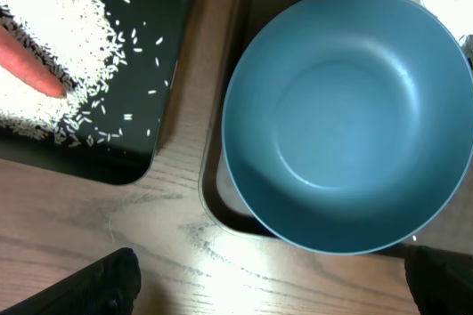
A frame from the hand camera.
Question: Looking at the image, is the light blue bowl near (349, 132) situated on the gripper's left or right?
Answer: right

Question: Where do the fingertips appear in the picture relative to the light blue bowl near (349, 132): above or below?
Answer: below

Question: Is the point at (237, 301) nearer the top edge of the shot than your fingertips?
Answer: no

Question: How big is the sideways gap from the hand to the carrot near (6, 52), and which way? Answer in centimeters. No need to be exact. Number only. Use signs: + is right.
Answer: -19

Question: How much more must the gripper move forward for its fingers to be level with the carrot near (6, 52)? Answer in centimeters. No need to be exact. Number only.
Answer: 15

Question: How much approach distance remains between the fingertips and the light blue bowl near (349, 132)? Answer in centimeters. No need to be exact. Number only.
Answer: 18

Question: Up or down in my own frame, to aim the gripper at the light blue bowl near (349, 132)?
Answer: down

